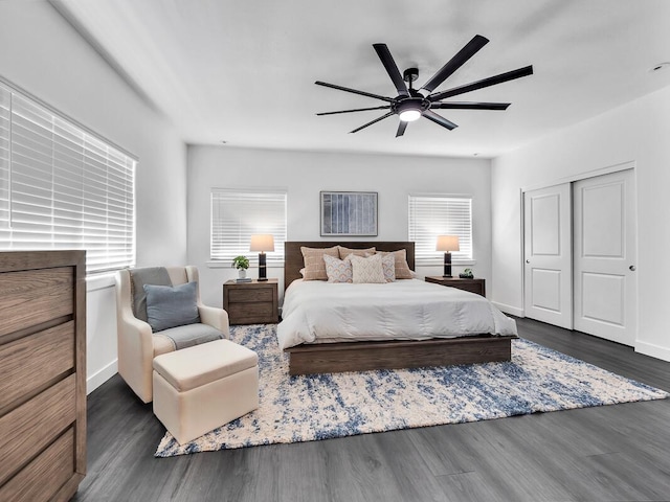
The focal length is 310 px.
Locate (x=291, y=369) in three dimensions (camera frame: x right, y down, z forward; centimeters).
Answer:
(-37, 100, 261)

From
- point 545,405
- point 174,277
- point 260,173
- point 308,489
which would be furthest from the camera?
point 260,173

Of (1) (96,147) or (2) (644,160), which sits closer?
(1) (96,147)

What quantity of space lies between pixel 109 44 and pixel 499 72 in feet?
10.5

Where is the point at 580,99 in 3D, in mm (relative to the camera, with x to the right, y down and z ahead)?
(2599, -1601, 3279)

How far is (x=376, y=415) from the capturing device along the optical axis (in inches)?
79.9

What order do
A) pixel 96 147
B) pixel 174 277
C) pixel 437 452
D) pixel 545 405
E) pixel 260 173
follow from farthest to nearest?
pixel 260 173 > pixel 174 277 > pixel 96 147 > pixel 545 405 > pixel 437 452

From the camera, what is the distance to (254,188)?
191 inches

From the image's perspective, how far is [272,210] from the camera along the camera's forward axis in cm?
494

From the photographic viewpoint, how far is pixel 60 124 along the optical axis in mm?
2100

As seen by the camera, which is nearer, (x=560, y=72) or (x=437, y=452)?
(x=437, y=452)

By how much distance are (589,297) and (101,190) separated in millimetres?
5423

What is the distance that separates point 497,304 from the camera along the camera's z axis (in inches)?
210

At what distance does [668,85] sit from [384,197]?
333cm

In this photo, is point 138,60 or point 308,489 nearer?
point 308,489

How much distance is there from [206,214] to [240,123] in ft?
5.24

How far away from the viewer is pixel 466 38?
2.28 m

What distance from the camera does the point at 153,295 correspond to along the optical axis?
8.27 ft

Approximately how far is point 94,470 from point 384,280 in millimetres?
3192

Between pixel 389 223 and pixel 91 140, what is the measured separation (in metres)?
4.01

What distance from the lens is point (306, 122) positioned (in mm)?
3826

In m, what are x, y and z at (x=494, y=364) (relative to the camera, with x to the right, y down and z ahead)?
(1.49, 1.06, 2.88)

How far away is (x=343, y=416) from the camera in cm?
202
